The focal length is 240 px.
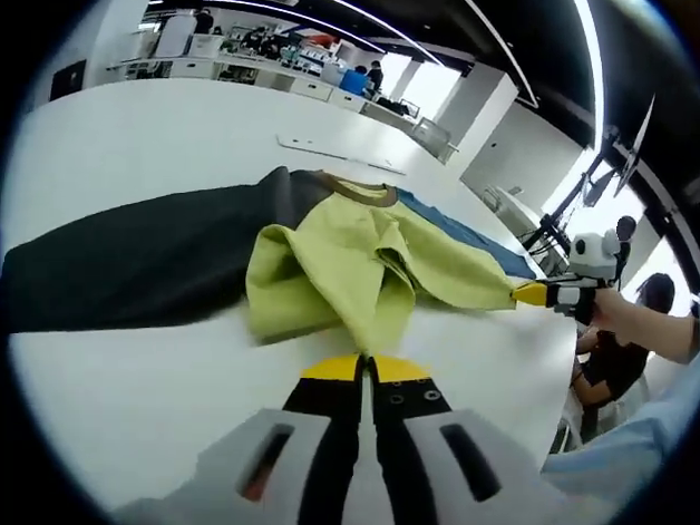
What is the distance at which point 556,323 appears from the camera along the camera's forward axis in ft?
1.201

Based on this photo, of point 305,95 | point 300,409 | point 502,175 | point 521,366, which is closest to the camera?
point 300,409

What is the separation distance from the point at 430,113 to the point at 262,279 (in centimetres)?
570.4

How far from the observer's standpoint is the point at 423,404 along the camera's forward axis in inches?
2.72

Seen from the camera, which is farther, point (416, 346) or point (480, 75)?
point (480, 75)

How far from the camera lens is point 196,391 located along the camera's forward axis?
0.094m

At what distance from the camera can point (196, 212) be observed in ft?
0.566

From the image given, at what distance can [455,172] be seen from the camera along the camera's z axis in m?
4.017

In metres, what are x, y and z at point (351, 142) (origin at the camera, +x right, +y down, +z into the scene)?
(0.001, -0.281, 0.499)

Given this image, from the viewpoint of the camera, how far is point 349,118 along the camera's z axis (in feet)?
2.339

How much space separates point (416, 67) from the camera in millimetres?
4348

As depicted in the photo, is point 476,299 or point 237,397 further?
point 476,299

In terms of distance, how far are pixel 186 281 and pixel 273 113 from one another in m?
0.493

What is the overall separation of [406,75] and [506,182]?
3.820 meters

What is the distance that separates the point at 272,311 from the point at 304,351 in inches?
1.29

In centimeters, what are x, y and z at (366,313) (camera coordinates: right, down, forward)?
(0.9, 3.0, 13.3)

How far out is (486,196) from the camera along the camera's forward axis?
2.627 m

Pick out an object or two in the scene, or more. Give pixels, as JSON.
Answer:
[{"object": "white table", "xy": [141, 407]}]
